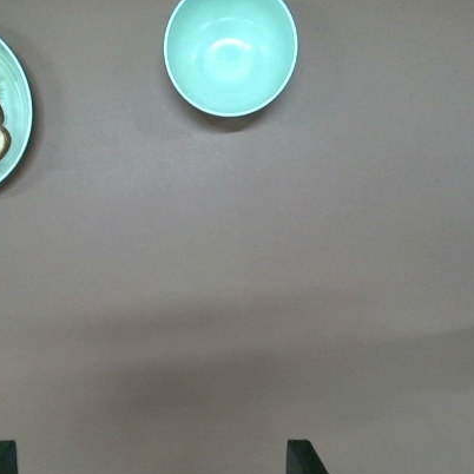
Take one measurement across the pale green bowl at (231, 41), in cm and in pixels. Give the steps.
Real size ≈ 13.5 cm
Opposite edges: (164, 53), (296, 53)
Size in pixels = 296 − 164 = 132 px
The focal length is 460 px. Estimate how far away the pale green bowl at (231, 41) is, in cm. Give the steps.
Distance = focal length × real size / size in pixels = 460 × 13.5 / 132 = 47.0 cm
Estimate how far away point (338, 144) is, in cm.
52.0
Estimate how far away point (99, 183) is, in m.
0.530
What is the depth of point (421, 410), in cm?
56.7
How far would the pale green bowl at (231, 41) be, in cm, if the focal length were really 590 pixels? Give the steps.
Distance = focal length × real size / size in pixels = 590 × 13.5 / 132 = 60.3 cm
